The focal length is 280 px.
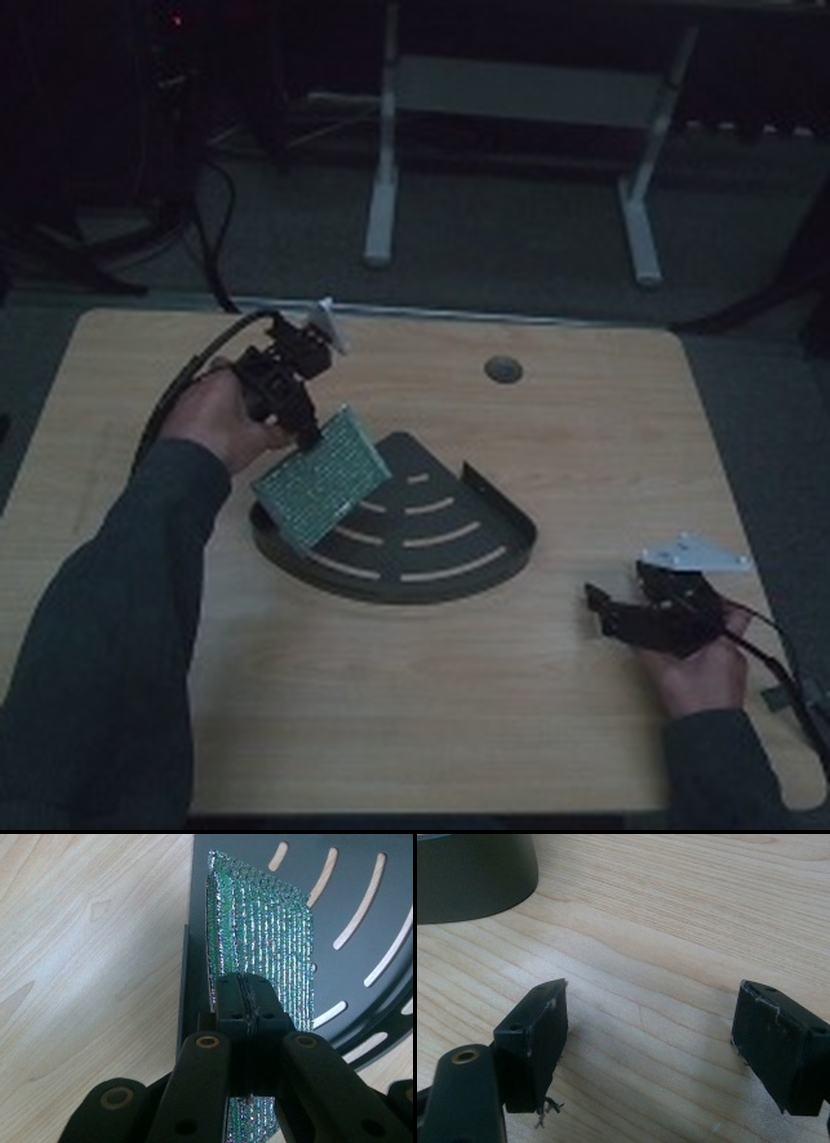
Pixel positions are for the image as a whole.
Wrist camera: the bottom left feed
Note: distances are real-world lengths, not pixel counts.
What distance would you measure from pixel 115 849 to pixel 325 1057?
0.216 m

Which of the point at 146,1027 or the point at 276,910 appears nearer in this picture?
the point at 276,910

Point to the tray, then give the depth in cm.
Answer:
[392,918], 22.2 cm

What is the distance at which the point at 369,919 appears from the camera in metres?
0.222

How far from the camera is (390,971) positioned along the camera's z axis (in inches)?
8.78

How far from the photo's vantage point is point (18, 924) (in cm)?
21.3

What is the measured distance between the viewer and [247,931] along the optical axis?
0.131 metres

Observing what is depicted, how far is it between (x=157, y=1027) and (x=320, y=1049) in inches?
6.47

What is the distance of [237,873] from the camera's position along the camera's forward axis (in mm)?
131

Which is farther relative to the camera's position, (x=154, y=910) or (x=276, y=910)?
(x=154, y=910)

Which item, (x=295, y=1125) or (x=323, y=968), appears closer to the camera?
(x=295, y=1125)

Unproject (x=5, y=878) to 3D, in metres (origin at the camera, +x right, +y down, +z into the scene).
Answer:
(-0.150, -0.082, 0.212)

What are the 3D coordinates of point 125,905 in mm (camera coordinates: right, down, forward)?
(-61, -64, 216)

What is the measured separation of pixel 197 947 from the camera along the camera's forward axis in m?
0.217

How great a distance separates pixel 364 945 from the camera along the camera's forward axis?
0.222 metres

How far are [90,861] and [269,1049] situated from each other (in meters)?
0.204

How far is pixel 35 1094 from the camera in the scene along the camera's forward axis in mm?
217

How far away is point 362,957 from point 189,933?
0.460ft
